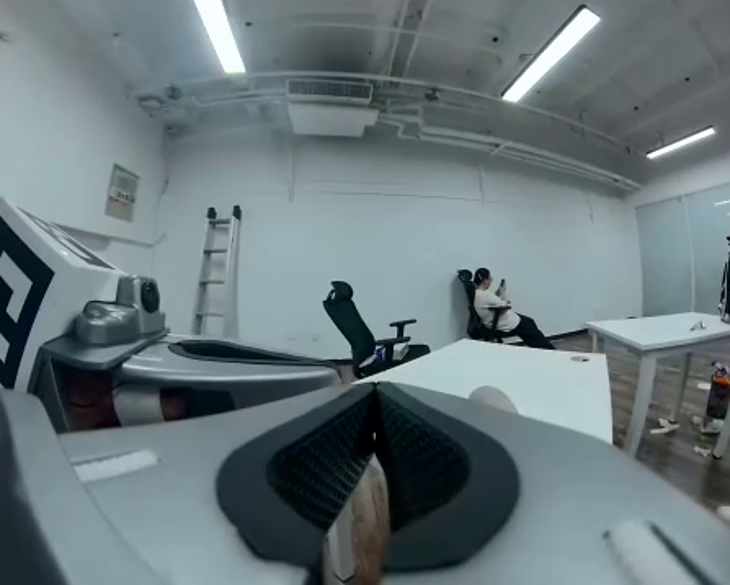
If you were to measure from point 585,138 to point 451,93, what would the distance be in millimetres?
2494

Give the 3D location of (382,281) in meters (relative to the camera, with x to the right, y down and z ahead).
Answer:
(0.196, -0.116, 2.707)

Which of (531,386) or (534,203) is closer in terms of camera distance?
(531,386)

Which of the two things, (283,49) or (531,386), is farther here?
(283,49)

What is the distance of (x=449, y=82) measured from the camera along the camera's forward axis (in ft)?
7.284

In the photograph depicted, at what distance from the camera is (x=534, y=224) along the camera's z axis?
290.0 cm

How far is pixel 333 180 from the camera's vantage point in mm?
2586

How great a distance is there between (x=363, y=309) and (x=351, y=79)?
91.36 inches

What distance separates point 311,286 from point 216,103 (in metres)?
2.220

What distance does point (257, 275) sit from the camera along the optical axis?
254.6 cm

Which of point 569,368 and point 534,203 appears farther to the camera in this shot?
point 534,203

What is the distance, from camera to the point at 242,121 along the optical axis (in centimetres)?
238.9

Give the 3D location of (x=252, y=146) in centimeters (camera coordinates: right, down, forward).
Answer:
(-134.3, -166.3, 244.1)

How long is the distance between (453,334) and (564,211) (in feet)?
8.487

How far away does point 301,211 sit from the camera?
2.567 m

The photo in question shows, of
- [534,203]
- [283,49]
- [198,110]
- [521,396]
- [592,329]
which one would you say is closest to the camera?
[521,396]

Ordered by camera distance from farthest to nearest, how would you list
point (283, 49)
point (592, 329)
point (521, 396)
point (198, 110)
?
point (198, 110), point (283, 49), point (592, 329), point (521, 396)

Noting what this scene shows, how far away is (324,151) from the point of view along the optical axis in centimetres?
254.9

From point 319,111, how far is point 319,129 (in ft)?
1.004

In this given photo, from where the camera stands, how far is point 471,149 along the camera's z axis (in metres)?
2.754

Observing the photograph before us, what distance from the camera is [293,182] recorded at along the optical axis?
8.318 feet

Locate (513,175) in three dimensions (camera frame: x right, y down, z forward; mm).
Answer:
(2075, -1583, 2844)

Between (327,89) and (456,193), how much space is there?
74.44 inches
